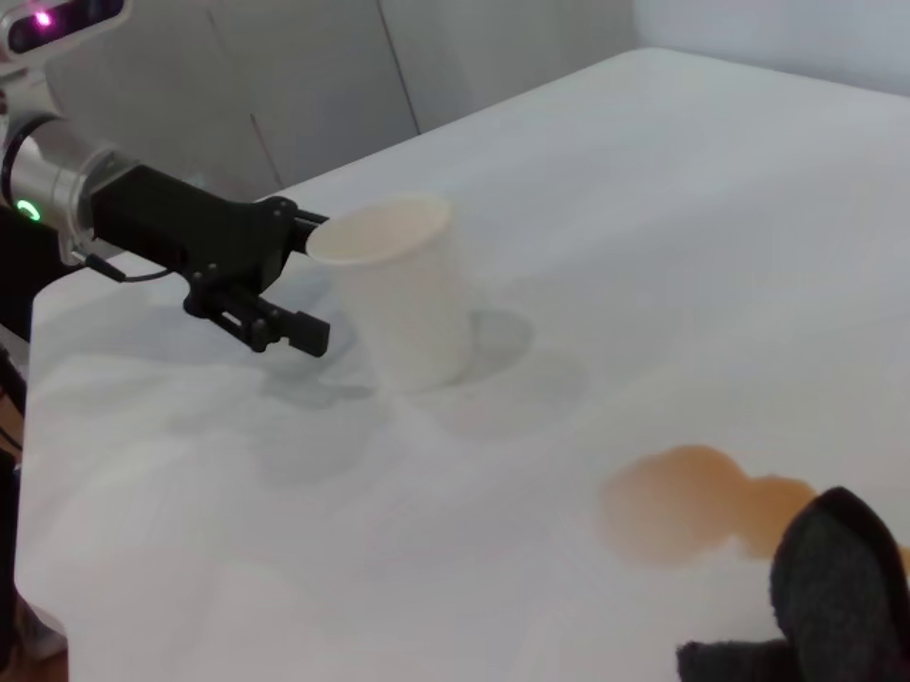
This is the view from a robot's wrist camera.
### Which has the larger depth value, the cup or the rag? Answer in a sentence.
Given the cup and the rag, the farther one from the lens is the cup.

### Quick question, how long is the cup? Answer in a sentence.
The estimate for the length of the cup is 10.1 cm.

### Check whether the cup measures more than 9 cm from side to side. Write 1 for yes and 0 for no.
0

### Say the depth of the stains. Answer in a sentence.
The distance between the lens and the stains is 33.0 cm.

